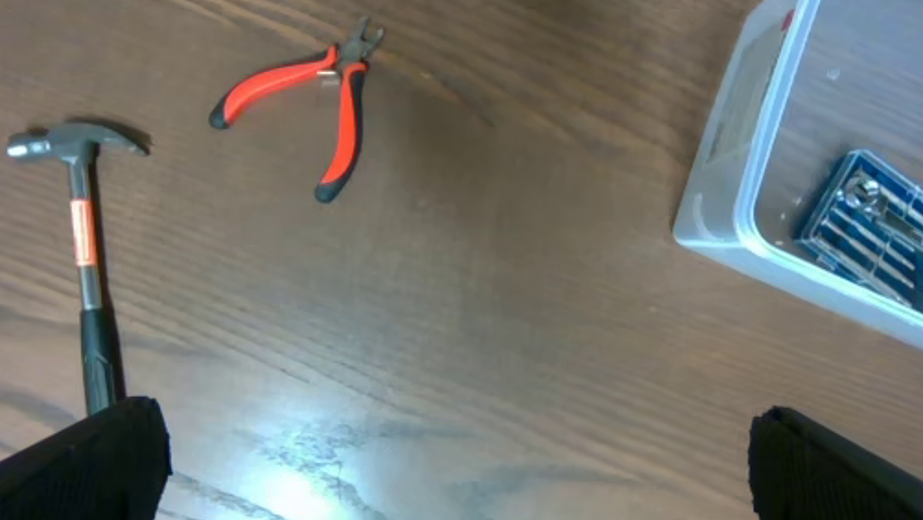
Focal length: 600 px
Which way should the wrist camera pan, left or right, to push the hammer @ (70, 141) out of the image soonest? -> Right.
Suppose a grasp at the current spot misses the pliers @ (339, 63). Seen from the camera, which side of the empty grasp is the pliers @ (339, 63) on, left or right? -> Left.
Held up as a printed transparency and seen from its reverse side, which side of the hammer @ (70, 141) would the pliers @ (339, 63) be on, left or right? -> Left.
